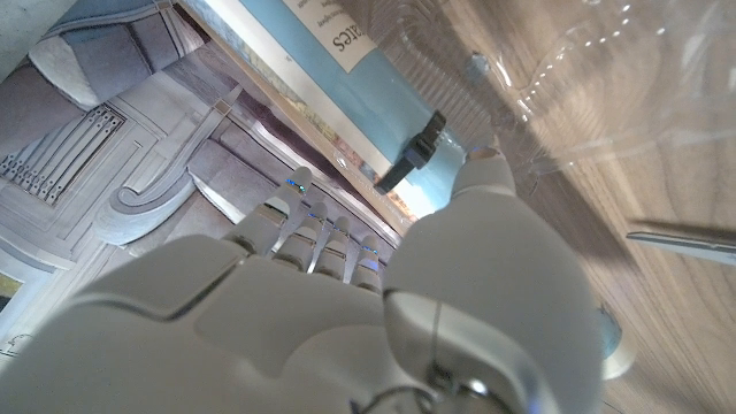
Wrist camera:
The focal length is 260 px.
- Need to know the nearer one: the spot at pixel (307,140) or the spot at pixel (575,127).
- the spot at pixel (575,127)
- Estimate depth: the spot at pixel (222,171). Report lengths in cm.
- Roughly 56.4 cm.
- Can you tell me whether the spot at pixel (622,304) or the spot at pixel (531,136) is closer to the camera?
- The spot at pixel (531,136), by the look of it.
